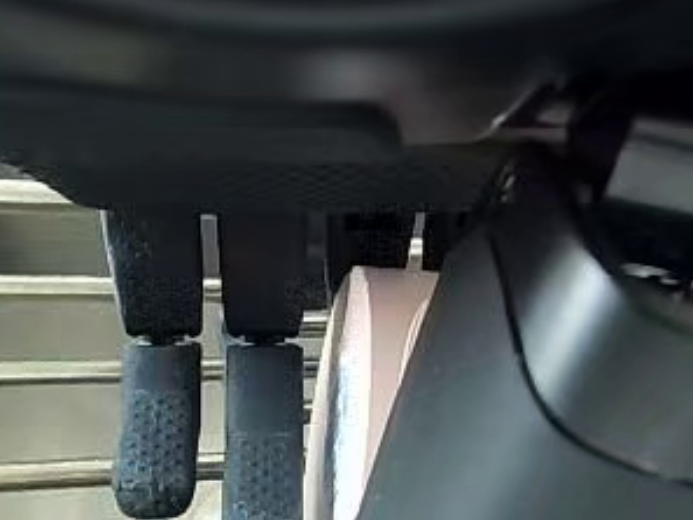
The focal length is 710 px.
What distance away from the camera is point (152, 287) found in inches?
5.47

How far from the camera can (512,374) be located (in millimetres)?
60

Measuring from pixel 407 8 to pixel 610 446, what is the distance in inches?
1.47

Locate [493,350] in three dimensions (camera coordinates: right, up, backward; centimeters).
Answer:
(1.3, -0.8, -6.2)

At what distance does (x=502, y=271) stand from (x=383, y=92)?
0.019 m

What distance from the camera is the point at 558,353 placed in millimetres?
57

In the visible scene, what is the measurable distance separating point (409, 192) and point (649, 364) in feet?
0.126

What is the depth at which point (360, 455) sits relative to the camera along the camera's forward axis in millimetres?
103

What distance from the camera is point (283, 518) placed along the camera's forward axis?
13.4 cm

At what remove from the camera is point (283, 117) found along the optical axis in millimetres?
60

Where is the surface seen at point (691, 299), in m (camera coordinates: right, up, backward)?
(0.026, -0.003, -0.054)

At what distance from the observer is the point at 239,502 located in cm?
13.5

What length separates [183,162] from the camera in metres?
0.081

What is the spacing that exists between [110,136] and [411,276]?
0.064 metres

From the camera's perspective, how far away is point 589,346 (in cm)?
5.5

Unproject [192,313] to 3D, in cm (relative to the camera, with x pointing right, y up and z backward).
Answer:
(-3.2, -1.2, -14.8)

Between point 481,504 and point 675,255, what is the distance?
0.091ft
